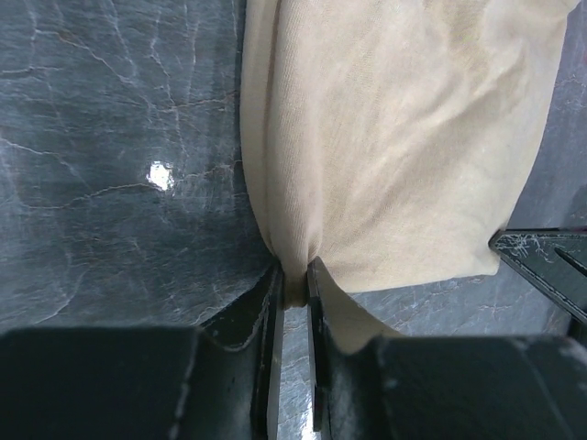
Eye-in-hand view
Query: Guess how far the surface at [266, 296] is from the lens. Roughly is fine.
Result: 100 millimeters
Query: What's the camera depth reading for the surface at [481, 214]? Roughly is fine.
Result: 223 millimeters
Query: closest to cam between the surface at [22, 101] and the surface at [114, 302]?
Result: the surface at [22, 101]
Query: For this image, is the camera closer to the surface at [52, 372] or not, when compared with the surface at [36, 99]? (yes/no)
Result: yes
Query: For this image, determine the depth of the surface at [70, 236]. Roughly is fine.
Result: 105 millimeters
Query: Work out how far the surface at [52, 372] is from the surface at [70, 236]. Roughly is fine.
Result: 87 millimeters
